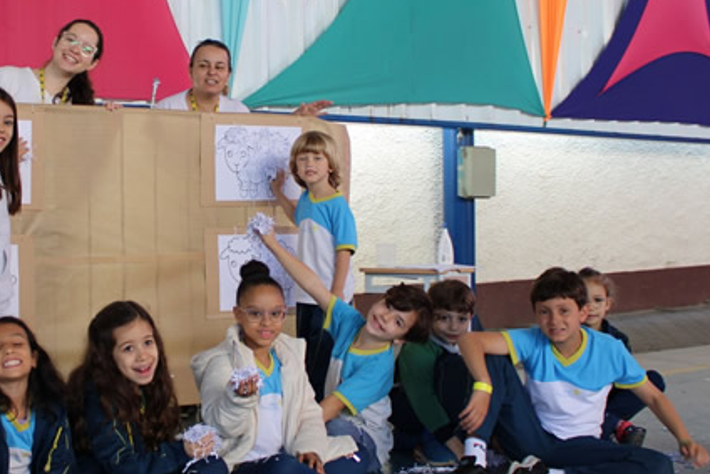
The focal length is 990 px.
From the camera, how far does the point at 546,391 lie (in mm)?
4181

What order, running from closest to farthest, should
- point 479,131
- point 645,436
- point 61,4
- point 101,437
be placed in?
point 101,437, point 645,436, point 61,4, point 479,131

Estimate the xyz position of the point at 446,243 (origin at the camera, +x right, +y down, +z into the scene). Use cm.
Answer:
(78, 6, 847)

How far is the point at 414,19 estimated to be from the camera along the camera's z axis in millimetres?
8525

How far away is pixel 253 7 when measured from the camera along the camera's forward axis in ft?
25.5

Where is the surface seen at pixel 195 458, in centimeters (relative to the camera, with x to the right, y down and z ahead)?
(-58, 81, 357)

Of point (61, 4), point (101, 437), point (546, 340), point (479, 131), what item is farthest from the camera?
point (479, 131)

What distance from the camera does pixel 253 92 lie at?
25.4ft

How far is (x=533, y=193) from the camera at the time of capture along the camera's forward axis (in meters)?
10.1

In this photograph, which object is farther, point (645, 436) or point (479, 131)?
point (479, 131)

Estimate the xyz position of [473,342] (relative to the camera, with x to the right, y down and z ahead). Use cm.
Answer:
(49, 44, 414)

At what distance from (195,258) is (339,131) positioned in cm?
116

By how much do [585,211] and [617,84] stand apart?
4.61 ft

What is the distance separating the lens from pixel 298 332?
16.7 ft

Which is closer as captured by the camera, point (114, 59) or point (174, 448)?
point (174, 448)

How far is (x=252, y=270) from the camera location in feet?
16.1

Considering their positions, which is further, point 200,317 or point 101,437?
point 200,317

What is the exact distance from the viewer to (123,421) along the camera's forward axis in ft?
11.5

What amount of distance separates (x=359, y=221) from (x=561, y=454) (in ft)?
15.9

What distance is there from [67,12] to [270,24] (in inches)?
65.9

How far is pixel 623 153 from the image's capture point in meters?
10.8

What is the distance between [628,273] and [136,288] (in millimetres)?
7344

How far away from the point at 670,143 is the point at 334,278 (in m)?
7.42
